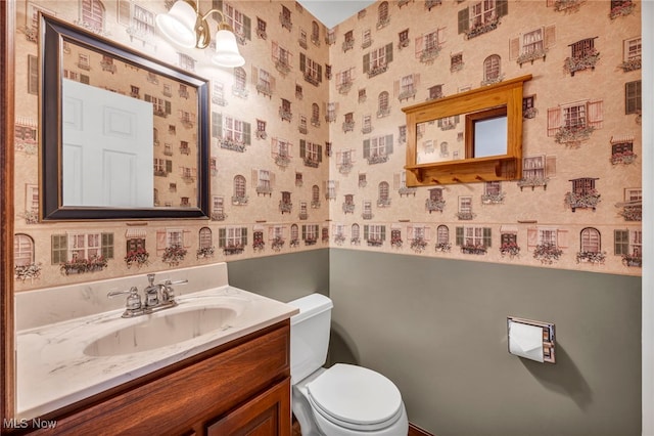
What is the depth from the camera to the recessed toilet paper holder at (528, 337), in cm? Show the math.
Edges: (507, 339), (555, 339)
Physical size parallel to the image plane ≈ 20.8 cm
Size in pixels = 555 − 507 = 48 px
Focal length ≈ 280 px
Depth = focal length × physical size ÷ size in pixels = 280 × 20.8 ÷ 48 = 121.3 cm
